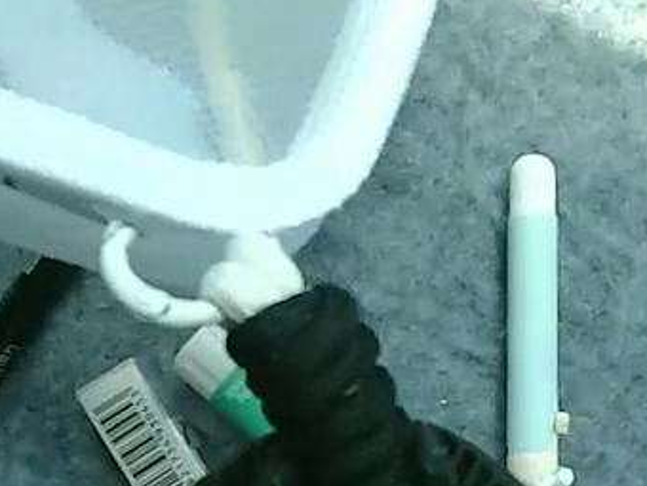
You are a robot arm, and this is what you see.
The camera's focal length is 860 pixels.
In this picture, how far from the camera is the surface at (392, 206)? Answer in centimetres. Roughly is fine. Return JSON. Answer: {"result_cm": 21}
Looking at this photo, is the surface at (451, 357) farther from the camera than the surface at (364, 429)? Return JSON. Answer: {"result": true}
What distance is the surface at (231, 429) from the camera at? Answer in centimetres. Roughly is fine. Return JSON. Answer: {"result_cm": 21}
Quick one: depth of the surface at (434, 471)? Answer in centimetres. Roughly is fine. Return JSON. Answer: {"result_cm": 11}
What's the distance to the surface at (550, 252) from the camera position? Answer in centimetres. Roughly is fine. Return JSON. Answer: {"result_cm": 20}
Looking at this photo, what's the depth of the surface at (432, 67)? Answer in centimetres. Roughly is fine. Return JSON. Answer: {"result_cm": 22}
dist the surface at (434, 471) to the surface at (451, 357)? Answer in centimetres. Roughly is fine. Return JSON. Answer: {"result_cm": 10}
